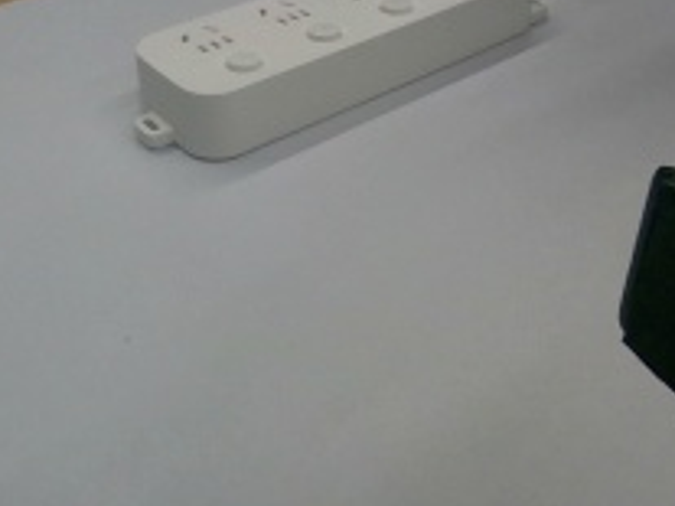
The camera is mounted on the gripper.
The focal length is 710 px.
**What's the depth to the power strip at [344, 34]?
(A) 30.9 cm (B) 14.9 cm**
A

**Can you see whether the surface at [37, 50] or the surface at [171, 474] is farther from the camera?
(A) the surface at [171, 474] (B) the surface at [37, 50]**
B

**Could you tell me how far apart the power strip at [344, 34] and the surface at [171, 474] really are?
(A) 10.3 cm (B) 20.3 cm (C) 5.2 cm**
B

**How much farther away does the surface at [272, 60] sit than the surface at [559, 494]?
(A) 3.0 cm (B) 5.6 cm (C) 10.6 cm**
C

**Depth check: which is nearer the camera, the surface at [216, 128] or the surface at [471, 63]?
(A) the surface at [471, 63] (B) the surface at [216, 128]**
B

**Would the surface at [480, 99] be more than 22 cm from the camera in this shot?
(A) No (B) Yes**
B

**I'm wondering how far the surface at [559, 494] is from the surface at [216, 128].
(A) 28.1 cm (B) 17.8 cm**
B

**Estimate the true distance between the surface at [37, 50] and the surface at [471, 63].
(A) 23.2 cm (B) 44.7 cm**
A

